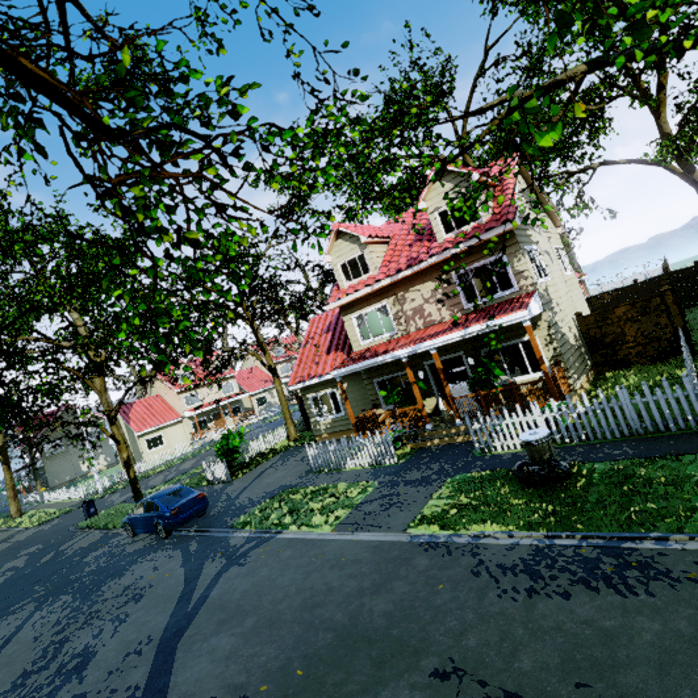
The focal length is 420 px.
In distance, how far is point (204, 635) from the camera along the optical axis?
26.6 ft

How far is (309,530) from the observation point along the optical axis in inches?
459

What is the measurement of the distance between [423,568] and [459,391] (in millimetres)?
14309

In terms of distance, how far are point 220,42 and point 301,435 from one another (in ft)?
71.4

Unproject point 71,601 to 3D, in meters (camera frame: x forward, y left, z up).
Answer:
(12.05, 8.00, -7.21)

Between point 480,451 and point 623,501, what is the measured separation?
490 centimetres

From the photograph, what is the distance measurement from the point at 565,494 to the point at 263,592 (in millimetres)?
6471

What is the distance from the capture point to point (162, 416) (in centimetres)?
4479

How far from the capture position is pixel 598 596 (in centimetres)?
608

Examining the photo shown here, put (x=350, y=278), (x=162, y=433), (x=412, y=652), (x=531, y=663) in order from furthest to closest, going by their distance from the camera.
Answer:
1. (x=162, y=433)
2. (x=350, y=278)
3. (x=412, y=652)
4. (x=531, y=663)

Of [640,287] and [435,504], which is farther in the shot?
[640,287]

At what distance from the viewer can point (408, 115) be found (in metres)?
9.12

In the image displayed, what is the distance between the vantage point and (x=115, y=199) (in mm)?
3652

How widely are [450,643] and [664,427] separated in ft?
25.3

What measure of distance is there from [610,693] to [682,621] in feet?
4.48

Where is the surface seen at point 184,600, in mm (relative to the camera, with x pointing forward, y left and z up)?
(9848, 3822, -5753)

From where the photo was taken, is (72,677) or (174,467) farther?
(174,467)

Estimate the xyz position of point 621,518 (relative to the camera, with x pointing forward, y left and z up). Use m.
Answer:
(7.53, -4.50, -2.79)

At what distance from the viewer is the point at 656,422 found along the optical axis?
33.6 feet

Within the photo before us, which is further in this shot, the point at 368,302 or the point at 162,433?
the point at 162,433

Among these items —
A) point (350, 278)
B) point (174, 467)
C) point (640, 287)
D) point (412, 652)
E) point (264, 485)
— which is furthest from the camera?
point (174, 467)

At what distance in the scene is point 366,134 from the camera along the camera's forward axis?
8356mm

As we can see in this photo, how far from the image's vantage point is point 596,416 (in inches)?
494
